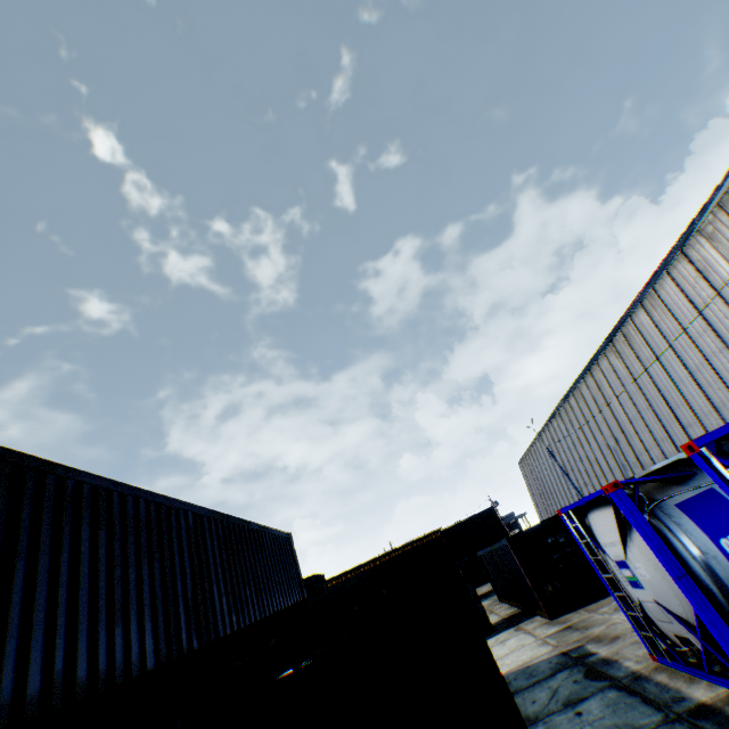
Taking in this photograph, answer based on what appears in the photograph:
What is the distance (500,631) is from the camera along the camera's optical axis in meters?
15.5

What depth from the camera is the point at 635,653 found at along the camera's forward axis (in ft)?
25.9

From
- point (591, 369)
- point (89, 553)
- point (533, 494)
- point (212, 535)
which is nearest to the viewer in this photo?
point (89, 553)

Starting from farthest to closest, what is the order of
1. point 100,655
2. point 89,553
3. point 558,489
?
point 558,489, point 89,553, point 100,655

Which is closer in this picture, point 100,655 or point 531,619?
point 100,655

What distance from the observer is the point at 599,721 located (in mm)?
6062

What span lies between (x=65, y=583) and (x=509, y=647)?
45.5 ft

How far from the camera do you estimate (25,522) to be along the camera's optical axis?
170 inches

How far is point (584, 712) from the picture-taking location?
6.53m

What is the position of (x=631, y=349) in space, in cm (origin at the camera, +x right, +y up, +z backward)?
(1790, 103, -2442)

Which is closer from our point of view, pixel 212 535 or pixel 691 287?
pixel 212 535

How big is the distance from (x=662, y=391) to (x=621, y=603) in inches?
793

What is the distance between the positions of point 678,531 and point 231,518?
925 cm

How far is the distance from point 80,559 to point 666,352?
27.5m

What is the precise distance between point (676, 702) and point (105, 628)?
27.7ft

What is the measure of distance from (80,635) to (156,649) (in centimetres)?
146

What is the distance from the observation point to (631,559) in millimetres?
6535

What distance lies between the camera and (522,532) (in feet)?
50.1

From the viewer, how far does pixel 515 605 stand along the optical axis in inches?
768

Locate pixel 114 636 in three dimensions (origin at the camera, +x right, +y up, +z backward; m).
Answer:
(-3.31, -3.60, -4.83)

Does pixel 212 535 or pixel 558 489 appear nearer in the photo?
pixel 212 535

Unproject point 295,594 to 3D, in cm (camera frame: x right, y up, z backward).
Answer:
(-218, -726, -1153)

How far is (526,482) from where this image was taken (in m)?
53.0
